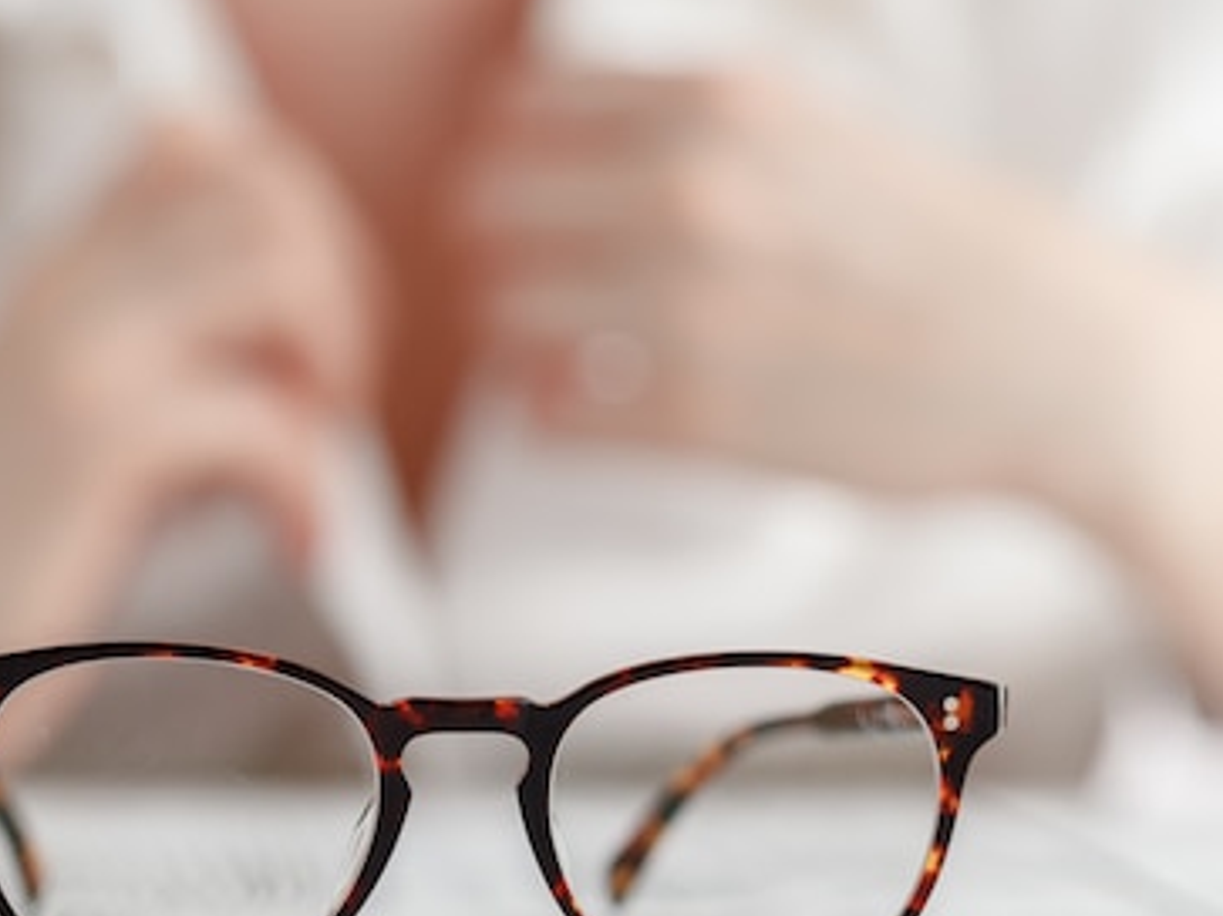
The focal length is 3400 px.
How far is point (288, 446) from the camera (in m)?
0.668
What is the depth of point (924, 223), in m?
0.728
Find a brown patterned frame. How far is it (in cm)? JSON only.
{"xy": [446, 715], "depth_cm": 39.8}
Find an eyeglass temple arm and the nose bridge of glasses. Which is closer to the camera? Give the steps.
Eyeglass temple arm: at (722, 756), depth ≈ 49.0 cm
Nose bridge of glasses: at (463, 715), depth ≈ 39.9 cm
Depths: 39.9 < 49.0
Closer: nose bridge of glasses
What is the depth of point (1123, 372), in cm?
73.0
